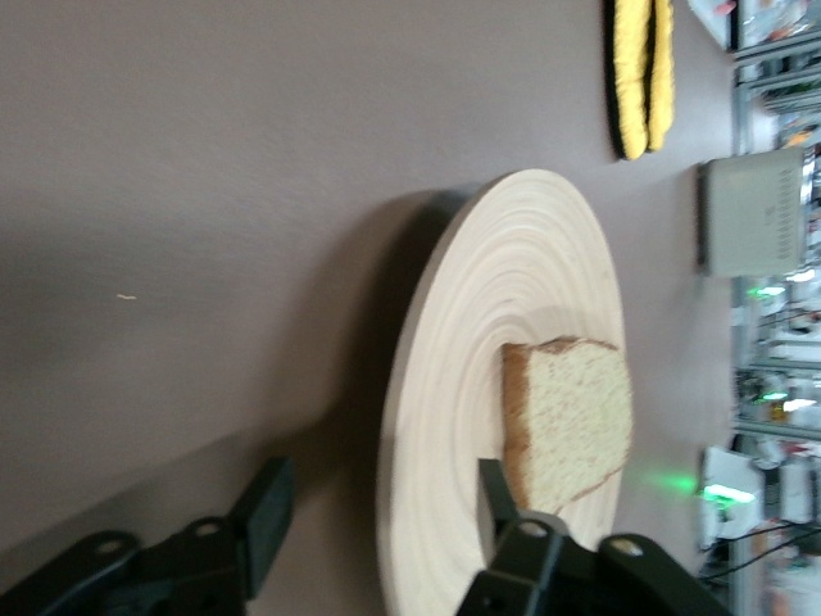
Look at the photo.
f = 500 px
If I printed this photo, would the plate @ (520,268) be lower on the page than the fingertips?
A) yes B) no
B
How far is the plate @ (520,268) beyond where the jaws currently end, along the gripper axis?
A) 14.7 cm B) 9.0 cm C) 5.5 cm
A
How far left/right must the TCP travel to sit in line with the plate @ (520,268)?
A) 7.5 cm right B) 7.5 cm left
A
